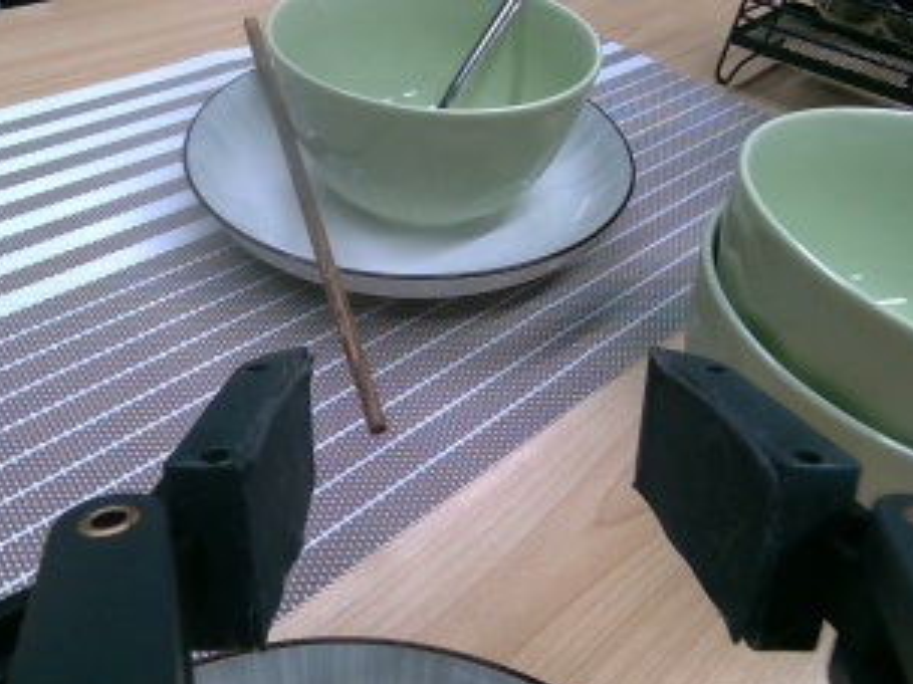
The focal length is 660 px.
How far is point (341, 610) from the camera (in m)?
0.18
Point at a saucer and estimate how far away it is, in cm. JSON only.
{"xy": [480, 245], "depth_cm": 28.3}
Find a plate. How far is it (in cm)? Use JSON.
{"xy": [317, 679], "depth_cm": 13.9}
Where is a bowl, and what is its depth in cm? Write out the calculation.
Position in the image: (432, 167)
Opposite edges: (290, 112), (577, 112)
Apparent size = 577 − 290 = 287 px
Actual size ≈ 11.1 cm
Distance from the camera = focal length × actual size / apparent size = 660 × 11.1 / 287 = 25.5 cm
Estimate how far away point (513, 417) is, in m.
0.23
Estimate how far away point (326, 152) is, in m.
0.26
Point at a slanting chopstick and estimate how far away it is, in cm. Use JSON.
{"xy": [345, 329], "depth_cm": 24.6}
